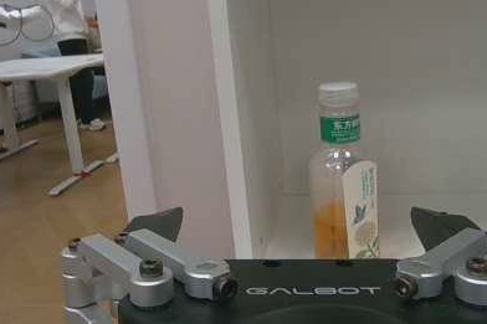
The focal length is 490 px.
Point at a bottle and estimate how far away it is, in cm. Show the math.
Pixel: (341, 178)
Edge pixels: (309, 172), (374, 169)
Size in the image = √((374 − 309)² + (172 − 169)²) = 65 px
True size ≈ 6.6 cm
Distance = focal length × true size ÷ size in the image = 490 × 6.6 ÷ 65 = 49.8 cm
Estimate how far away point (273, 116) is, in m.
0.688
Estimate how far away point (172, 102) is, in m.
0.754
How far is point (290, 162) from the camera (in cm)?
73.2
